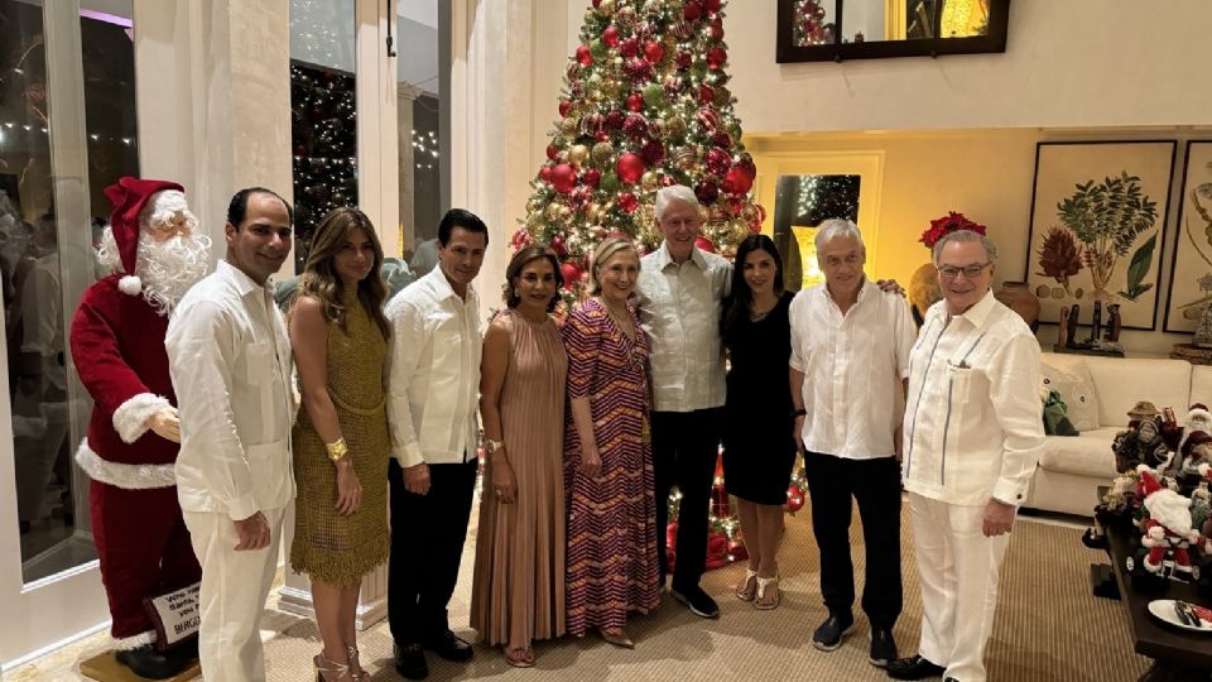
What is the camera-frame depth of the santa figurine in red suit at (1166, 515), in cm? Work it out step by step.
Edge pixels: (1154, 470), (1157, 577)
Actual size across the line of sight: about 36.6 cm
Apparent size = sqrt((1157 - 1154)^2 + (577 - 470)^2) = 107 px
Focal length: about 800 px
Distance from the camera = focal length * actual size / apparent size = 800 * 36.6 / 107 = 273.6 cm
